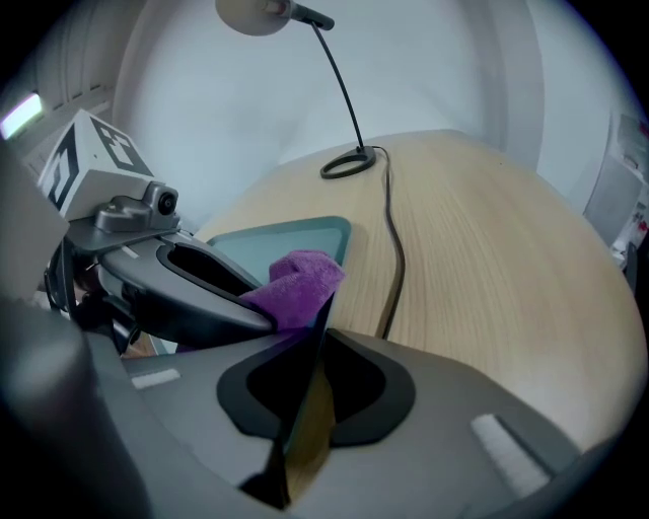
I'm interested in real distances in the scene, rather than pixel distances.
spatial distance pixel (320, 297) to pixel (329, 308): 3 centimetres
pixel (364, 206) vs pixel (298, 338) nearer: pixel (298, 338)
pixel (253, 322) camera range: 7 centimetres
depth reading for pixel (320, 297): 9 centimetres
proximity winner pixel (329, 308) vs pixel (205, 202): pixel (329, 308)
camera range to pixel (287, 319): 9 centimetres
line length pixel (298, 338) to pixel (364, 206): 19 centimetres
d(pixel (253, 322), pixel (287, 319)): 2 centimetres
